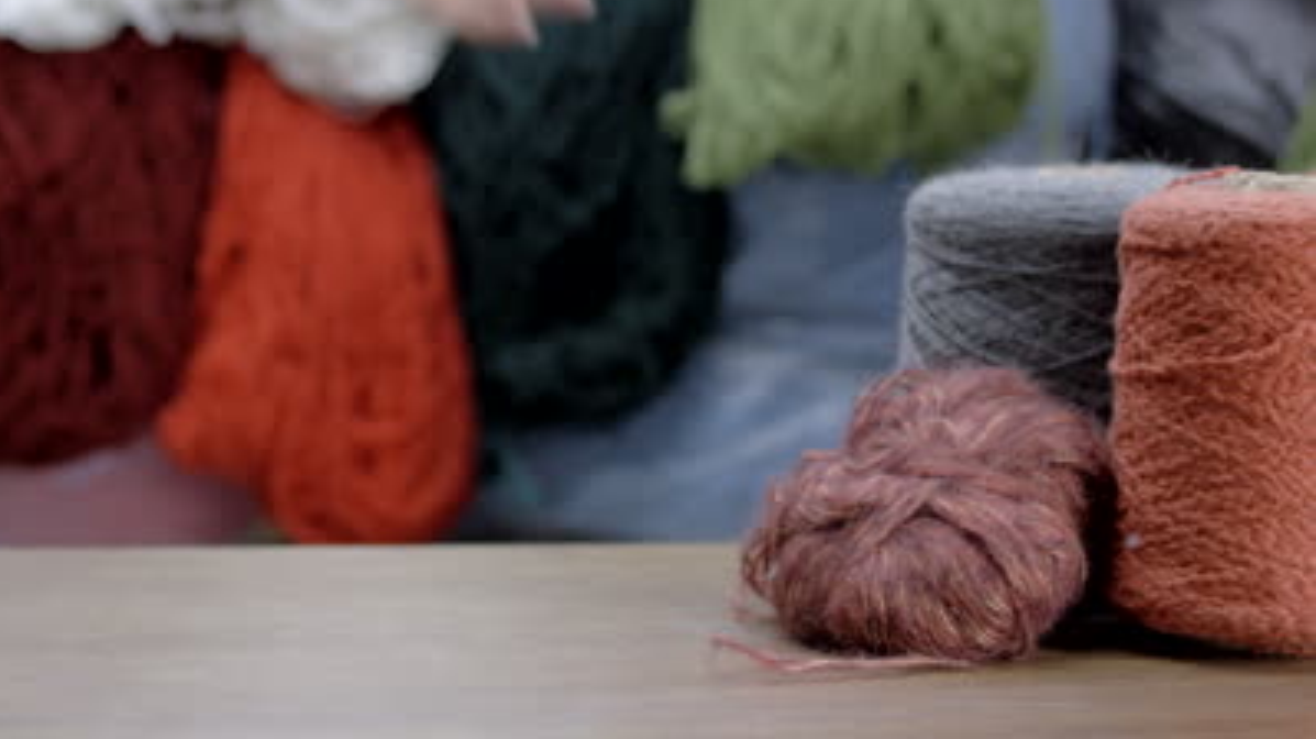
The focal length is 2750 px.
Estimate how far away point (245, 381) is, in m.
1.26
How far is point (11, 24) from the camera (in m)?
1.24
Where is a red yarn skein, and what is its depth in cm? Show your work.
Position in the image: (935, 522)
Edge pixels: (766, 598), (1103, 443)
Span in the image = sqrt((1103 - 766)**2 + (598 - 443)**2) = 371 px
Physical span ~ 12.0 cm
Depth = focal length * physical span / span in the image = 2750 * 12.0 / 371 = 88.9 cm
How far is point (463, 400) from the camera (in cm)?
129.7
